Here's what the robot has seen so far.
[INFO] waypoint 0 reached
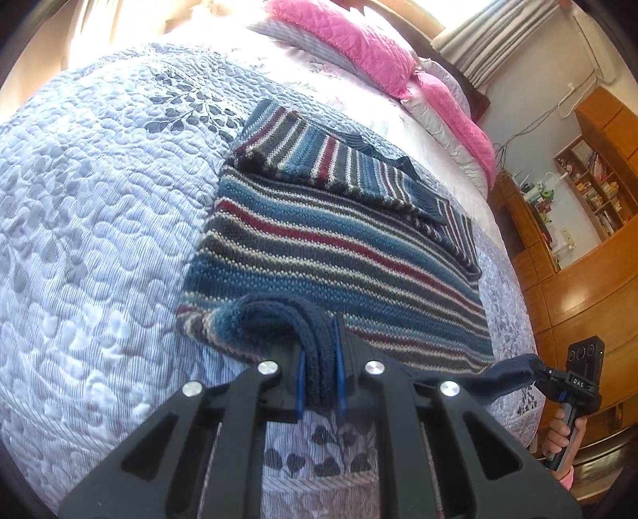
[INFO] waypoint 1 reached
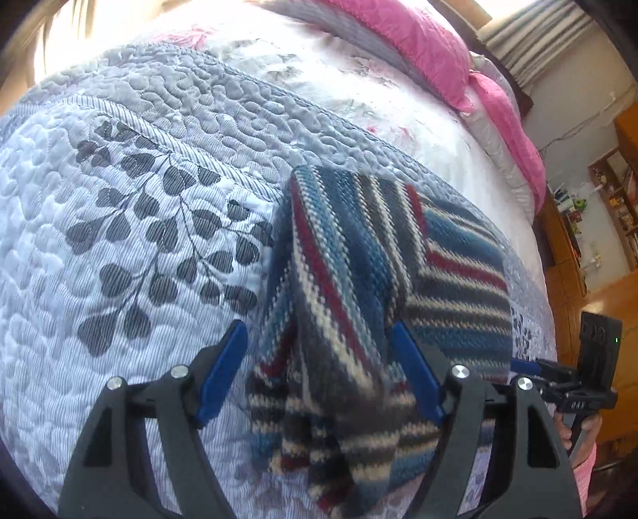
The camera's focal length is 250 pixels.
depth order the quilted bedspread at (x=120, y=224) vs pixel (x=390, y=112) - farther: Pixel (x=390, y=112)
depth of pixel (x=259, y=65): 241 millimetres
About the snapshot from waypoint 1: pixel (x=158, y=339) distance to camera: 118 millimetres
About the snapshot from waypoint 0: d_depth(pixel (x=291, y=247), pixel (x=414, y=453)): 213 millimetres
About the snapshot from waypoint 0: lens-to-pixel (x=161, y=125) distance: 225 millimetres
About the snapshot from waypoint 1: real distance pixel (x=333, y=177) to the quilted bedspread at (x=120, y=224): 164 millimetres
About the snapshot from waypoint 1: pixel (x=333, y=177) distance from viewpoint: 190 millimetres
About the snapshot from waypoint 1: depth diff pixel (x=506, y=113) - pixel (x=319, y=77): 218 millimetres
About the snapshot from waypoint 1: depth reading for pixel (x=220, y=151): 195 millimetres
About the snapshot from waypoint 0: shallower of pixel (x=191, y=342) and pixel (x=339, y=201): Pixel (x=191, y=342)
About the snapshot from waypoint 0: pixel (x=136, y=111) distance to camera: 205 millimetres
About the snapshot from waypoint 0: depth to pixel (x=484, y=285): 524 millimetres
